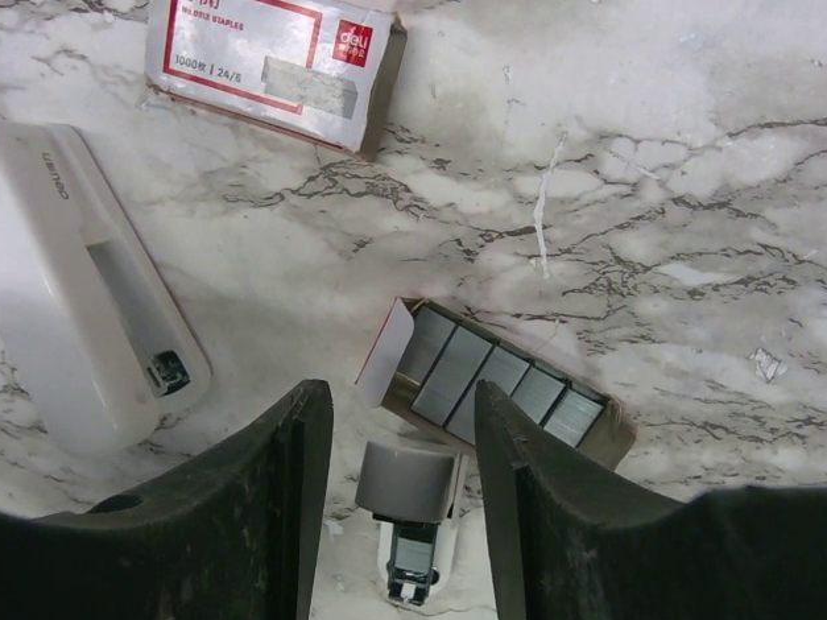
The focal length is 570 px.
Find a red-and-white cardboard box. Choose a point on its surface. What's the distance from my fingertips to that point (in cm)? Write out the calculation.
Where the fingertips would meet: at (401, 393), depth ≈ 14.9 cm
Red-and-white cardboard box: at (271, 66), depth ≈ 15.7 cm
Ahead = object depth - fingertip depth = 15.7 - 14.9 = 0.8 cm
Right of the fingertips ≈ -3.6 cm
Down from the fingertips ≈ -8.9 cm
Distance = √(ahead² + right² + down²) = √(0.8² + (-3.6)² + (-8.9)²) = 9.6 cm
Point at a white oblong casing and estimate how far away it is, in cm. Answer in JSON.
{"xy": [17, 251], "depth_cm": 15.8}
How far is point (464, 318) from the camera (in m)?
0.18
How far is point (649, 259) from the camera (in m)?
0.17
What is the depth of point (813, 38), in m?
0.15
